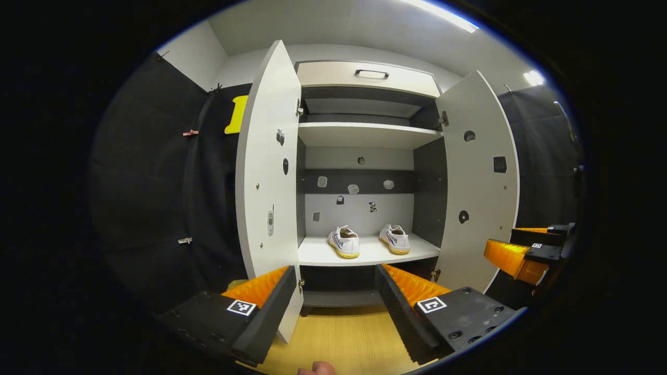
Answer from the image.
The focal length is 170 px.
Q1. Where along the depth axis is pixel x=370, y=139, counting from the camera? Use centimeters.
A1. about 60.0 centimeters

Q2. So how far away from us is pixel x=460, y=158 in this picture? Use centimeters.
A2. about 36.2 centimeters

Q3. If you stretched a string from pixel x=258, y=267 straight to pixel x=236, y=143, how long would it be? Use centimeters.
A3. about 91.1 centimeters

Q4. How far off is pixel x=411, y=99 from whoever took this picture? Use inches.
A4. about 18.7 inches

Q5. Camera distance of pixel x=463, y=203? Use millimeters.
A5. about 354 millimeters

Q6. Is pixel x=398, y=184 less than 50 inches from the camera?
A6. yes

